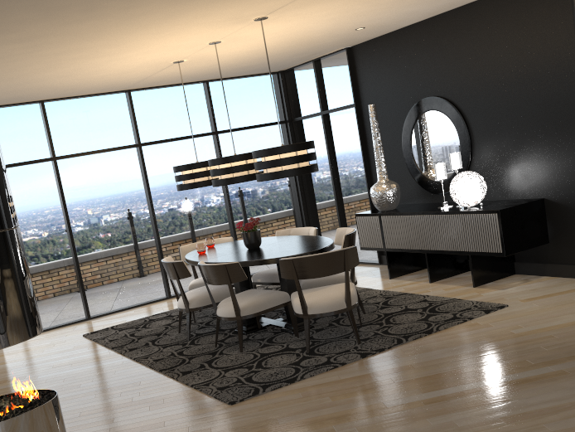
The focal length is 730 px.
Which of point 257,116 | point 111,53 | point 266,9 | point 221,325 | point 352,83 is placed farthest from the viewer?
point 257,116

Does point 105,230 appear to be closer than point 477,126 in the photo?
No

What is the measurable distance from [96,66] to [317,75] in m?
3.52

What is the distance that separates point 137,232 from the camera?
30.9ft

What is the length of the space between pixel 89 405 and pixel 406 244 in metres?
3.93

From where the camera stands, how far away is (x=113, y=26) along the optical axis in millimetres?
5434

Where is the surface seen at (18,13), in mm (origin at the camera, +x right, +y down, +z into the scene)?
(-1651, -1237, 4529)

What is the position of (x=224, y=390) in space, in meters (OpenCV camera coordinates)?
(-0.46, 1.27, 5.24)

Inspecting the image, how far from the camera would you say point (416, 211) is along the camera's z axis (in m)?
7.87

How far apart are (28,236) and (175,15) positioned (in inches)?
172

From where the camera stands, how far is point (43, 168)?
883 centimetres

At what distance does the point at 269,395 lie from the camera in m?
4.99

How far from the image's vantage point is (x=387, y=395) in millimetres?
4630

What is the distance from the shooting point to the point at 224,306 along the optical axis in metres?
6.37

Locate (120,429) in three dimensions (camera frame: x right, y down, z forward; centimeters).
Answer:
(-112, 144, 479)

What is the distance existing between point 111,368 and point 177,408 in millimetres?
1625

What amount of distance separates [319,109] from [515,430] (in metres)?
6.69

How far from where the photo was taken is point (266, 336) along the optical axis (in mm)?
6614

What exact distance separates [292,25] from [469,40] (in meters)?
1.90

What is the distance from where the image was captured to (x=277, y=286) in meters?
9.01

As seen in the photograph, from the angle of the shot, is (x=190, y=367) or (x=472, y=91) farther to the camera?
(x=472, y=91)

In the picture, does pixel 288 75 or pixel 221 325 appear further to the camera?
pixel 288 75

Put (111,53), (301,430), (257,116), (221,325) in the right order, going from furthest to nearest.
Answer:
(257,116)
(221,325)
(111,53)
(301,430)
